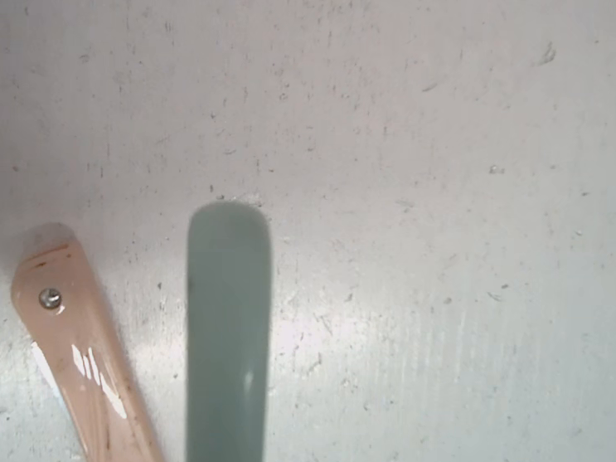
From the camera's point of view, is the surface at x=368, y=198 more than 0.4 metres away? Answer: No
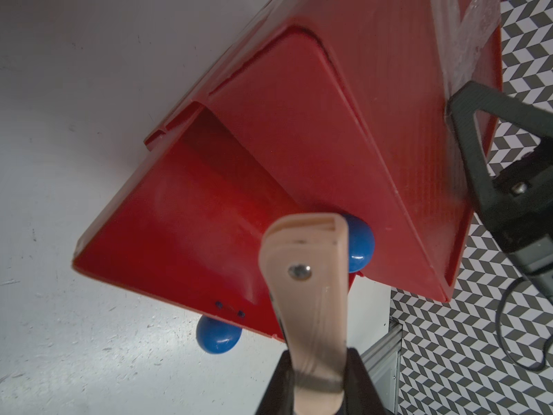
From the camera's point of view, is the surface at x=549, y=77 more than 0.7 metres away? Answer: No
